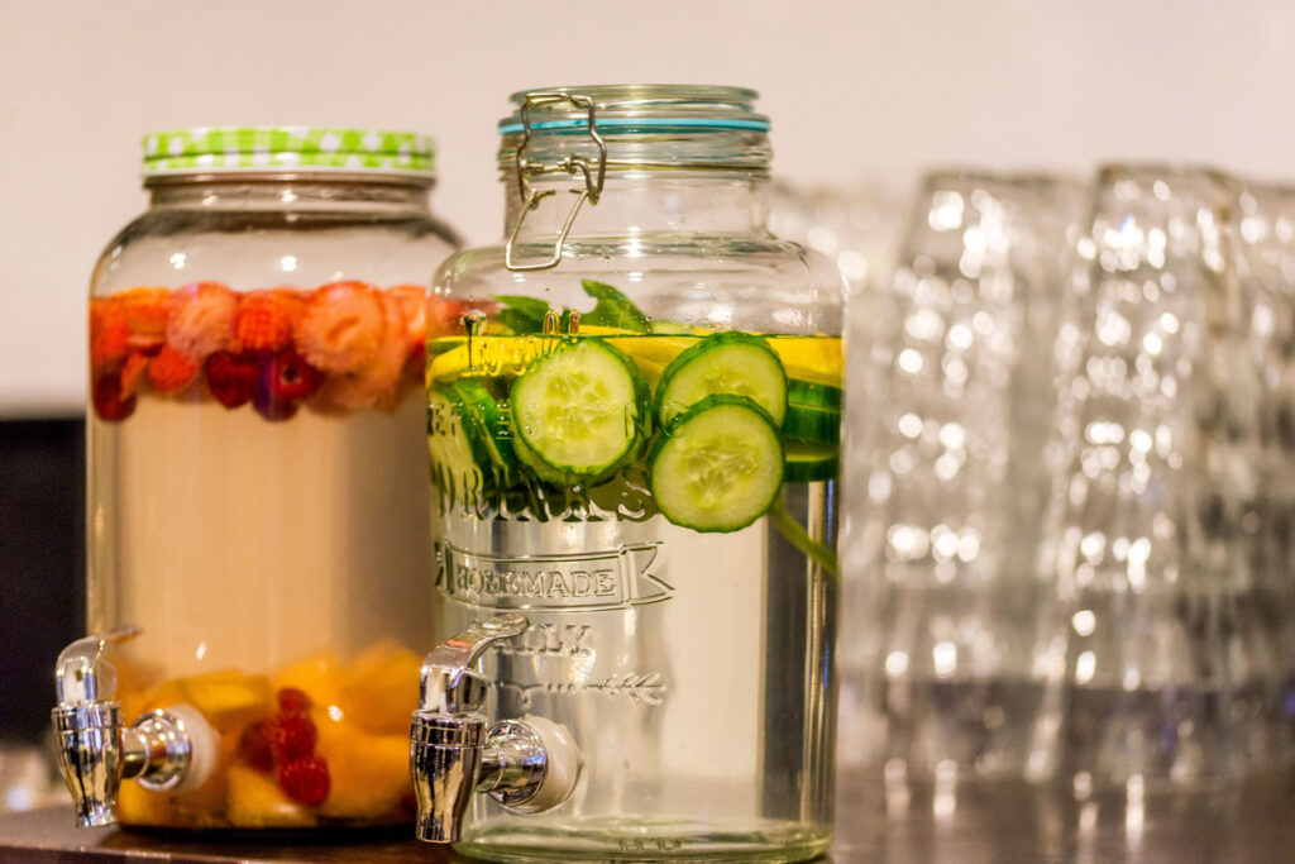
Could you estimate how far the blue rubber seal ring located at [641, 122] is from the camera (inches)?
Estimated at 39.4 inches.

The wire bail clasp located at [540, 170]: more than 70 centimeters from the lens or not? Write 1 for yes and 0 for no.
1

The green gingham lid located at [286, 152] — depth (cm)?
I'd estimate 106.8 centimeters.

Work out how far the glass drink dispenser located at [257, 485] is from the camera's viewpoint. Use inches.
It's roughly 41.1 inches from the lens.

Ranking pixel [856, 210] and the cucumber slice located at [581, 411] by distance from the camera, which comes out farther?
The farther one is pixel [856, 210].

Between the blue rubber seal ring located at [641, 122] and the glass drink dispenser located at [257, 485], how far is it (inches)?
Somewhere around 8.3 inches.

